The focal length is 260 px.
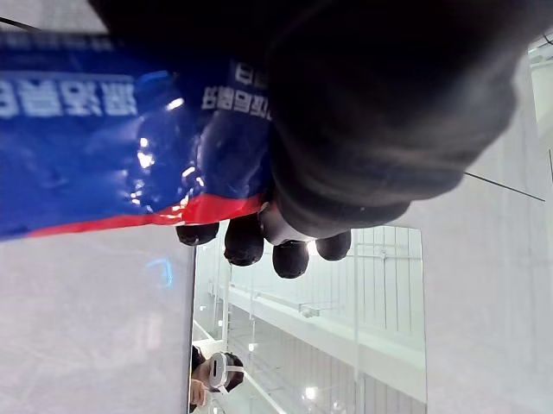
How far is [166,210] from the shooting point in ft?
0.265

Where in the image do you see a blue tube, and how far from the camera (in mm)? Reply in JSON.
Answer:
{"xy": [103, 147], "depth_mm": 63}

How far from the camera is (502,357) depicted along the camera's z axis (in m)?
0.785

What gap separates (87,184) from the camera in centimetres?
6.4

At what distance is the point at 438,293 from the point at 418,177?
855 millimetres

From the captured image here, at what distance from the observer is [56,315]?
0.266 metres

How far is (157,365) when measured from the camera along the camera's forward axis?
31.5 cm

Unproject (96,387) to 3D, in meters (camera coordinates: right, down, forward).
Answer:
(-0.203, 0.187, 0.279)

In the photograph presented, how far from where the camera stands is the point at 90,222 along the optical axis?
0.071 metres

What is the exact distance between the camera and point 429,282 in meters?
0.771

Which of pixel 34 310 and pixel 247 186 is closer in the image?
pixel 247 186

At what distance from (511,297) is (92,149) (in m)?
1.122

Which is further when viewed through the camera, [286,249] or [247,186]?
[286,249]

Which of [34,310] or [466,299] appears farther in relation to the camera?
[466,299]

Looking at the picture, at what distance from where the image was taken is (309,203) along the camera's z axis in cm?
7.8

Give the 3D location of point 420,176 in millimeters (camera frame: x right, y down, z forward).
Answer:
(35, -10, 67)

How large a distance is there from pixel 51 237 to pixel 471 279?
3.173ft

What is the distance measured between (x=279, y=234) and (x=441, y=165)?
0.218ft
